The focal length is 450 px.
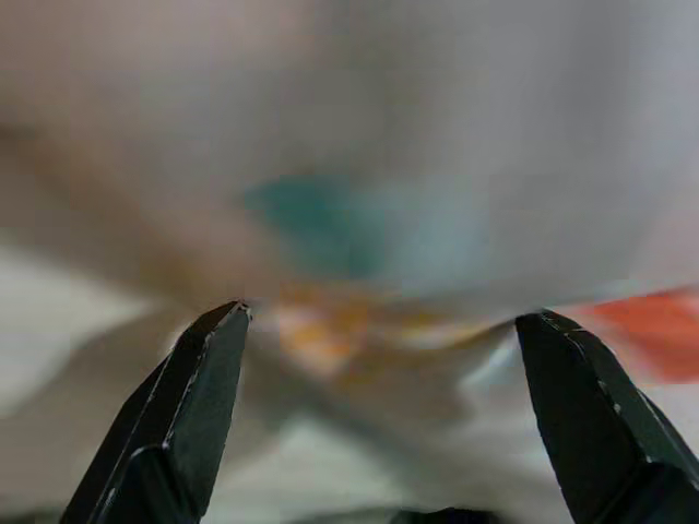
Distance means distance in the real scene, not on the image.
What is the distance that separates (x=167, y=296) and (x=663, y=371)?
0.125 meters

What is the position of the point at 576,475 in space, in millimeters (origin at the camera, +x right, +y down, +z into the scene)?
(41, 39, 81)

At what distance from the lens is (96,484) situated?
2.49 inches

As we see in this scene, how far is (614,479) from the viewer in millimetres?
72

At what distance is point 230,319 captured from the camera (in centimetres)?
9.6

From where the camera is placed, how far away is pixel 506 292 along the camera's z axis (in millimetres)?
96

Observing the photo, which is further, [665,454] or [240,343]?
[240,343]

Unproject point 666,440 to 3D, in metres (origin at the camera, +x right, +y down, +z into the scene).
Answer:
(0.050, 0.028, 0.070)

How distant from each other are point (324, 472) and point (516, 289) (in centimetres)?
9.7

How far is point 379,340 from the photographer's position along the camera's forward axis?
0.371 ft

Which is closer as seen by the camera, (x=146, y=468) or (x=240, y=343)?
(x=146, y=468)

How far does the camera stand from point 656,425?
72 mm

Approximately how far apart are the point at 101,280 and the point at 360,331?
0.216 ft

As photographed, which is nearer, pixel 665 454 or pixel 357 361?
pixel 665 454

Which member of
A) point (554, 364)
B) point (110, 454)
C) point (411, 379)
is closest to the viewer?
point (110, 454)

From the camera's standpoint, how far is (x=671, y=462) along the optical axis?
0.066 metres

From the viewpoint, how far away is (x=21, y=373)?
116mm

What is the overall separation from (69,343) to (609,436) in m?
0.126

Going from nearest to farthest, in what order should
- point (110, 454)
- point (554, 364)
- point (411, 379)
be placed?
point (110, 454), point (554, 364), point (411, 379)

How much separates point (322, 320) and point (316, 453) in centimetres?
6.0

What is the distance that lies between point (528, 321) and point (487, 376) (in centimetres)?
2.6

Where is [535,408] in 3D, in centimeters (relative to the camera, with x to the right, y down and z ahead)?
(4.0, 3.2, 9.7)

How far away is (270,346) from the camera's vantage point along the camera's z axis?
0.115m
